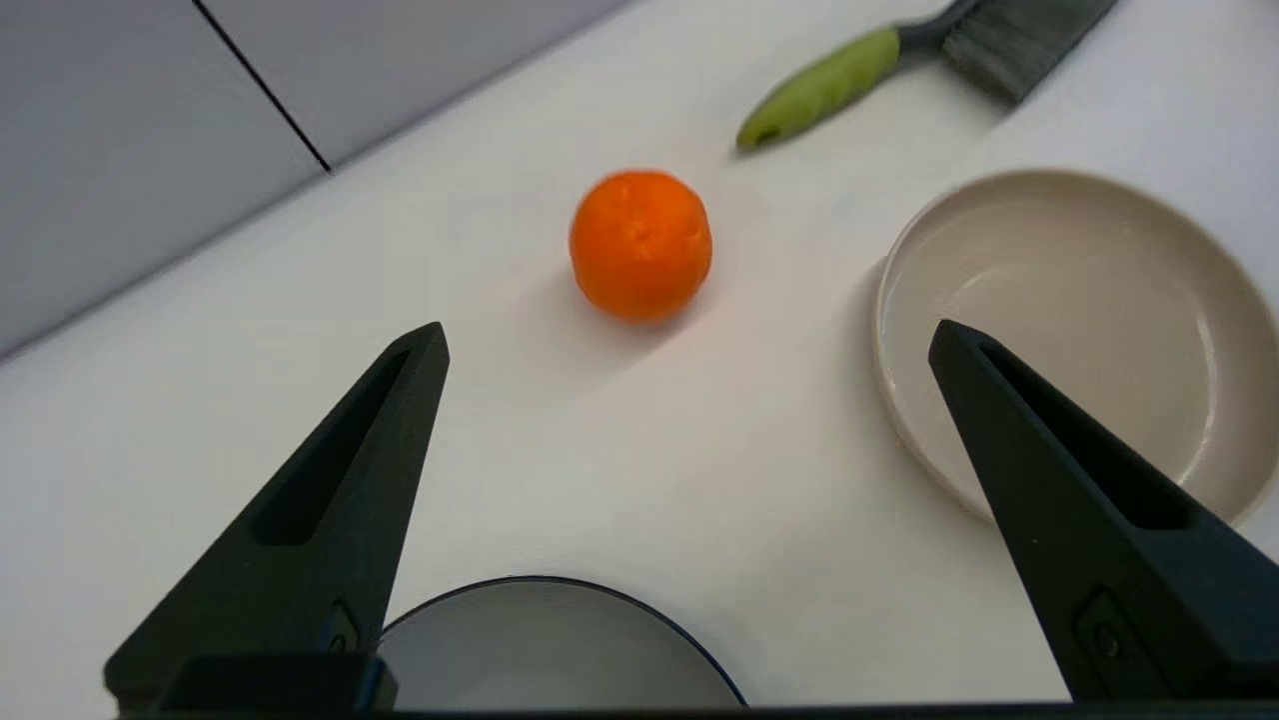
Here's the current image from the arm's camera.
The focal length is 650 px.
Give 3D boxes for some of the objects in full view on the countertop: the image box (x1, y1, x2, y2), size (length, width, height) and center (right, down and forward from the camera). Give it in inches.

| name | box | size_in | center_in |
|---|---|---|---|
| orange fruit | [570, 170, 712, 322] | [2.6, 2.6, 2.9] | [0.0, -1.9, 13.3] |

